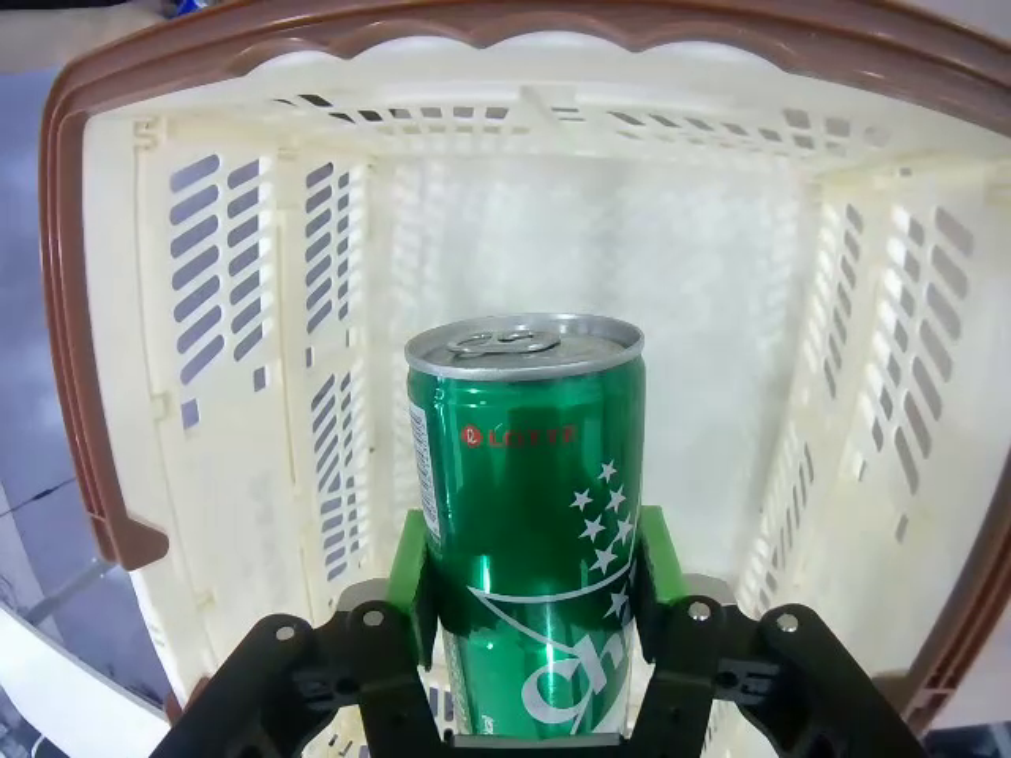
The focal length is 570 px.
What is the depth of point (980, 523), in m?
0.090
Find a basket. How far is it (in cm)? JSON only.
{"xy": [289, 185], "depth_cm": 22.1}
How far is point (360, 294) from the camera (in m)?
0.303
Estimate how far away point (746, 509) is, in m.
0.301
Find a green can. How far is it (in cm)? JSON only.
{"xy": [528, 403], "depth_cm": 10.4}
